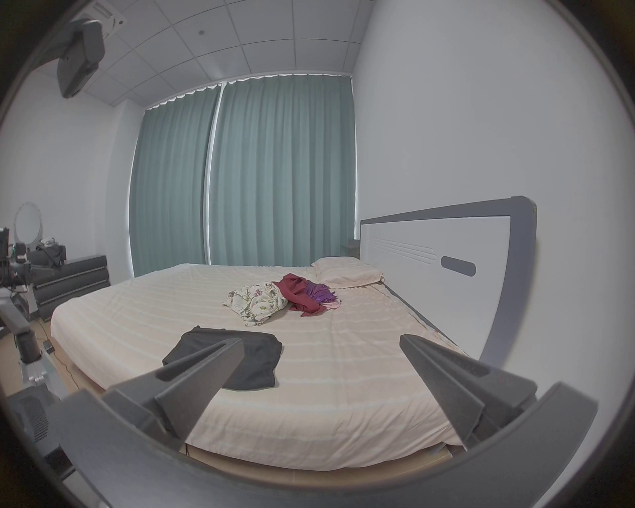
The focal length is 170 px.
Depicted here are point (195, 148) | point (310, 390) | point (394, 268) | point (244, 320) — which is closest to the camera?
point (310, 390)

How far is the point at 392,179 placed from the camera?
3.144 ft

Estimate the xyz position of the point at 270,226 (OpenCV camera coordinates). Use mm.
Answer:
(-531, -324, 1925)

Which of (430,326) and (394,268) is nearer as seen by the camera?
(430,326)

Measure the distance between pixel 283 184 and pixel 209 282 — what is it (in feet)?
4.327

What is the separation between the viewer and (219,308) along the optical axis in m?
0.744

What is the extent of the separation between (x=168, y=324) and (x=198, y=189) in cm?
188.0

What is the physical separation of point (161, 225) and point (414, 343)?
282.0 cm

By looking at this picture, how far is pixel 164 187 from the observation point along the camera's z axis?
175.0 cm

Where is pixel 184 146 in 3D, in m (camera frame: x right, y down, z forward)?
(-1.763, -1.437, 1.689)

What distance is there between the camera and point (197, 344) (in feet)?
1.416

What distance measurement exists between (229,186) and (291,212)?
2.741 feet

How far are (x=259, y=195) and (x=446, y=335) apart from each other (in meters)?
2.023

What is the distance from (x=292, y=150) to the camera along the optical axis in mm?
1808

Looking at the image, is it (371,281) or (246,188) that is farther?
(246,188)

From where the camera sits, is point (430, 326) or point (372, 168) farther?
point (372, 168)

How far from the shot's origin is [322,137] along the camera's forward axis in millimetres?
1803

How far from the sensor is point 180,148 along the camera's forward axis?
1.684 metres

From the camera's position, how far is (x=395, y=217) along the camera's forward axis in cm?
92.2

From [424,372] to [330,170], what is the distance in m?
2.089

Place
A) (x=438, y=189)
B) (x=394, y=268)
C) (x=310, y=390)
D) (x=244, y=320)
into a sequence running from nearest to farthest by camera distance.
1. (x=310, y=390)
2. (x=438, y=189)
3. (x=244, y=320)
4. (x=394, y=268)

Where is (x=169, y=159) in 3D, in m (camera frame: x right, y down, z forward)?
(-2.017, -1.303, 1.694)

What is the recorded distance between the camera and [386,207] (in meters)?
1.062
